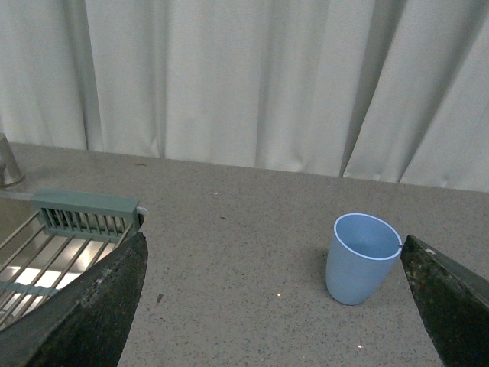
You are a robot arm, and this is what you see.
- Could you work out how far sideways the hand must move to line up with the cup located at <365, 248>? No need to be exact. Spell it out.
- fifteen centimetres to the right
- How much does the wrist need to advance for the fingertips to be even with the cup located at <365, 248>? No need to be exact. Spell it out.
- twenty-three centimetres
